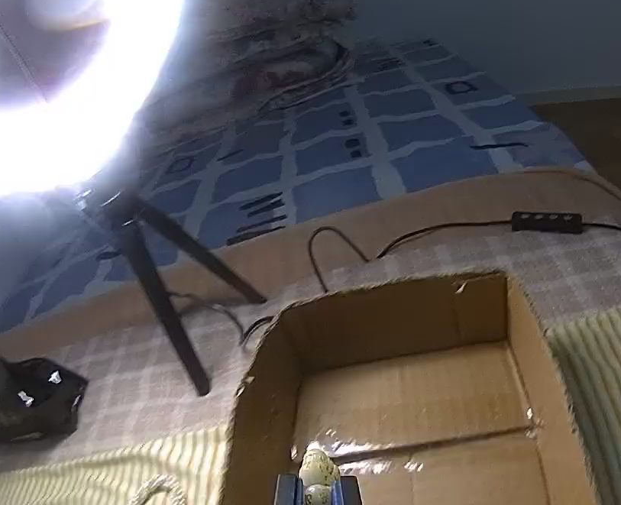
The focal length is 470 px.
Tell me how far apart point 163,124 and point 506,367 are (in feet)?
3.27

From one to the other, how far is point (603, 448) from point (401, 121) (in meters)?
0.65

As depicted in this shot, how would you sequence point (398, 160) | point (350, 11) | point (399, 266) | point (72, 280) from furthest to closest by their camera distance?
point (350, 11)
point (72, 280)
point (398, 160)
point (399, 266)

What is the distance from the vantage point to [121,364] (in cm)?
44.5

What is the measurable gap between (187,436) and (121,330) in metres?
0.21

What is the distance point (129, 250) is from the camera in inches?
14.23

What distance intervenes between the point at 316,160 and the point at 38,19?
20.61 inches

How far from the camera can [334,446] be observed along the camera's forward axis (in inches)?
11.09

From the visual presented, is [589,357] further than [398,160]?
No

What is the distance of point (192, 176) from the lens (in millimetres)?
873

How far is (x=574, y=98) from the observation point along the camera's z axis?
147.0 centimetres

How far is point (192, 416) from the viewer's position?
0.36 meters

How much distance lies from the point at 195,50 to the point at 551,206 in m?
0.84

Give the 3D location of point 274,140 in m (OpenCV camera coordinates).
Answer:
(-0.067, -0.219, 0.891)

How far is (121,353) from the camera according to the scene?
18.15 inches

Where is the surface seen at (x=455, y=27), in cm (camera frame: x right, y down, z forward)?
(46.2, -76.8, 138.0)

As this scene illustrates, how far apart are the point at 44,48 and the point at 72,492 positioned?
34.8 centimetres

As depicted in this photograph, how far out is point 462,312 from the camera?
0.30 meters

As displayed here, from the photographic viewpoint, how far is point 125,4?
25.7 cm

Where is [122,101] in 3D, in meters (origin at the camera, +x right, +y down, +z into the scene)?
(-0.126, -0.110, 0.297)

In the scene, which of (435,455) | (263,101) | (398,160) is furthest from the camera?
(263,101)

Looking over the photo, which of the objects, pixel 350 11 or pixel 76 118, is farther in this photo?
pixel 350 11
